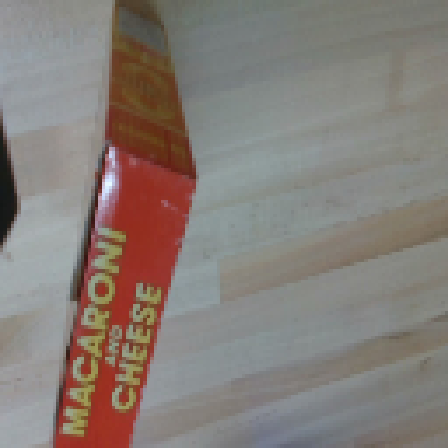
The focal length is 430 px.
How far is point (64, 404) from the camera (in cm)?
18.0
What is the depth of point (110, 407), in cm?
18.6
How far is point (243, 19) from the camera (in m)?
0.310
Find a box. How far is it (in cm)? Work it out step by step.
Location: (127, 299)
Opposite edges: (89, 222), (183, 236)
Size in the image = sqrt((183 - 89)^2 + (236 - 222)^2) = 95 px
Physical size: about 3.4 cm
Depth = focal length * physical size / size in the image = 430 * 3.4 / 95 = 15.4 cm
